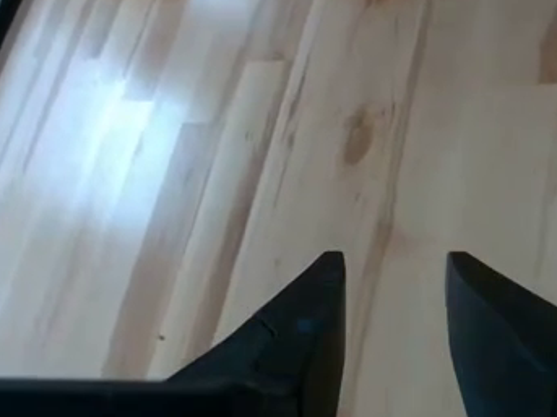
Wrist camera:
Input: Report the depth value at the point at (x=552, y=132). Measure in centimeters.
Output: 24.6
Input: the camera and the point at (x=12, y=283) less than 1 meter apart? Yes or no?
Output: yes
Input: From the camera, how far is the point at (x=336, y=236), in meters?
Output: 0.300
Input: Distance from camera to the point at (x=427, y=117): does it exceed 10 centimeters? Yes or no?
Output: yes
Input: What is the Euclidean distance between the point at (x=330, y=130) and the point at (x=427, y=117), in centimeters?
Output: 6.4
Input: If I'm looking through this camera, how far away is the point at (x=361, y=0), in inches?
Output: 13.6
